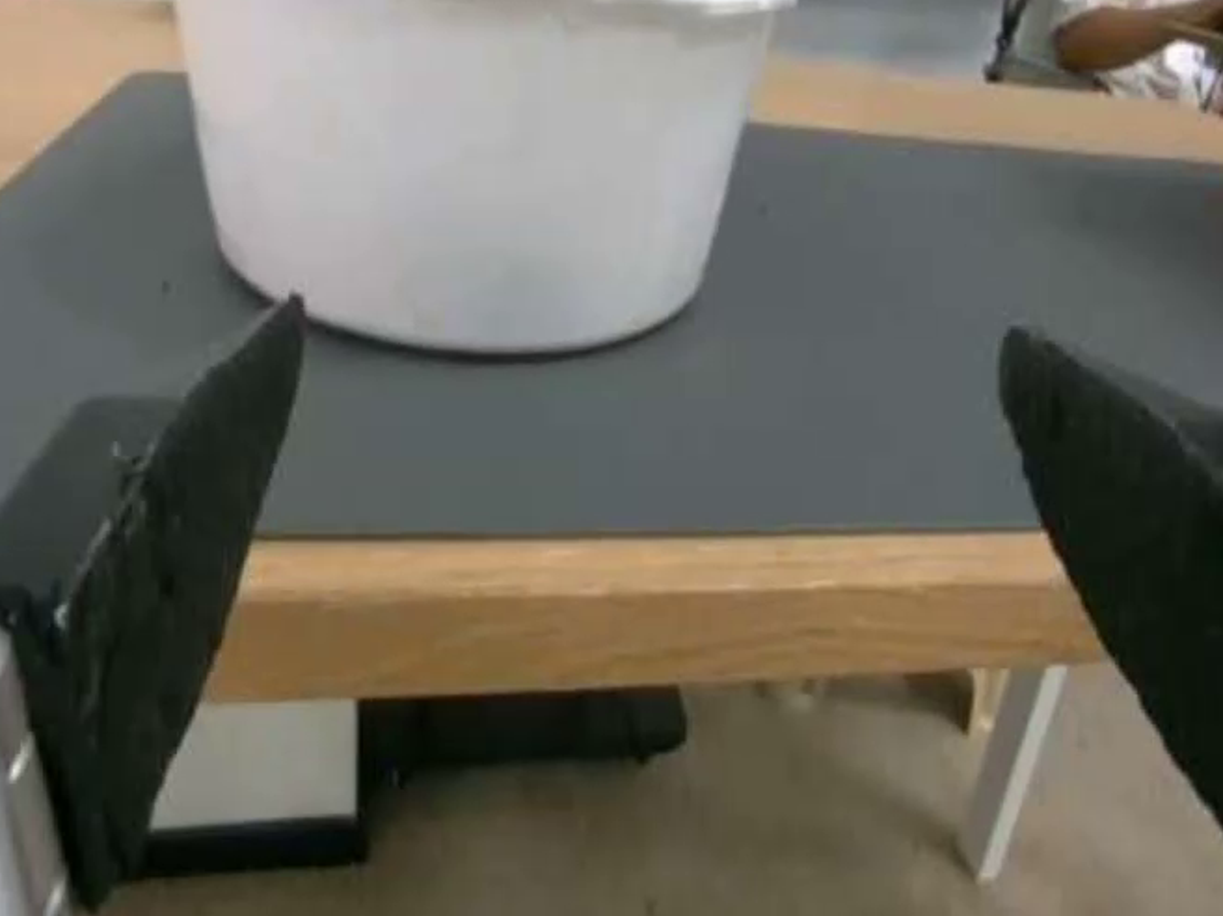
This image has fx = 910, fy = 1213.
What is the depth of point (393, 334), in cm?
29.9
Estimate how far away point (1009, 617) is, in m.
0.265
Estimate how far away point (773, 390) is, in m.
0.319
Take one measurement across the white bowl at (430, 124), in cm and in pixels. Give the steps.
Physical span ≈ 18.5 cm
Edge pixels: (192, 95), (731, 162)
Span in pixels = √((731 − 192)² + (162 − 95)²) = 543 px
